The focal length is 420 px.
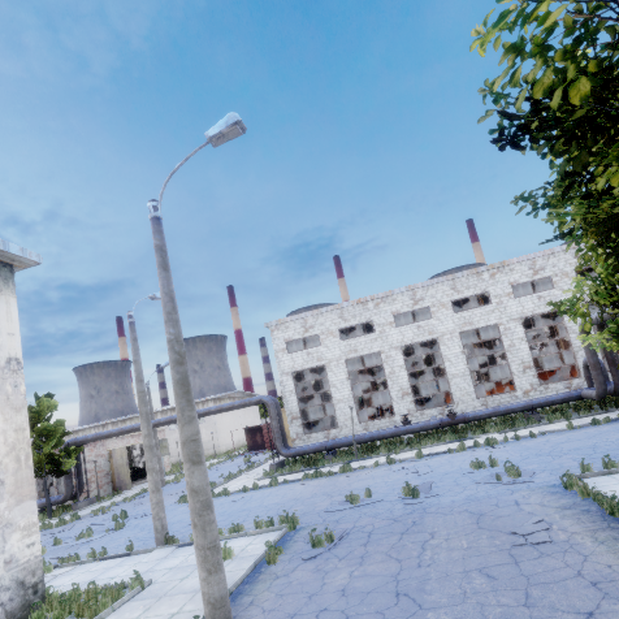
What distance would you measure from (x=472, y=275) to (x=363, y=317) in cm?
896

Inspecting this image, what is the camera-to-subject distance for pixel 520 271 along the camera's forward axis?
30432 millimetres

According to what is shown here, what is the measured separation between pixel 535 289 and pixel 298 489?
36.6 metres

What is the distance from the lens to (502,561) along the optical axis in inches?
303

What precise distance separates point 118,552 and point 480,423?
22.3 metres

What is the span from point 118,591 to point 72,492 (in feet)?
85.8

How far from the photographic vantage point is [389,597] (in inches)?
289

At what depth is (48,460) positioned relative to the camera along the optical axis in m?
33.4

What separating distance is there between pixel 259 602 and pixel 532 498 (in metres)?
7.70

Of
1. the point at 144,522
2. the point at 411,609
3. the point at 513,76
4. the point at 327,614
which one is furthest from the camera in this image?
the point at 144,522

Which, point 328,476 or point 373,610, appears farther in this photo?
point 328,476

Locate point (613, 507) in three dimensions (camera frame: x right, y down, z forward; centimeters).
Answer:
(676, 442, 853)

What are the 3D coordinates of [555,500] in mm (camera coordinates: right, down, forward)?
(6576, 5090, 10326)

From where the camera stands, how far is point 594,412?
21838mm

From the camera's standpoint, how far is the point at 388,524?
11.5 m

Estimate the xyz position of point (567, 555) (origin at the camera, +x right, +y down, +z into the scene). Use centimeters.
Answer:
(491, 469, 728)

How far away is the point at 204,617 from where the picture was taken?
8148 mm

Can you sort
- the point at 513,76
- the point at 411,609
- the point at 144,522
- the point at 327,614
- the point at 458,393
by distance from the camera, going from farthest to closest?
the point at 458,393, the point at 144,522, the point at 327,614, the point at 411,609, the point at 513,76

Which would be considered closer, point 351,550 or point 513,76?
point 513,76

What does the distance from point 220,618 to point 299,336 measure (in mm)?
26646

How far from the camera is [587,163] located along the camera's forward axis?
4.83 m

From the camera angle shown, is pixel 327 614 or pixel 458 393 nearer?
pixel 327 614

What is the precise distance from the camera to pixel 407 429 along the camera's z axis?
2631 cm
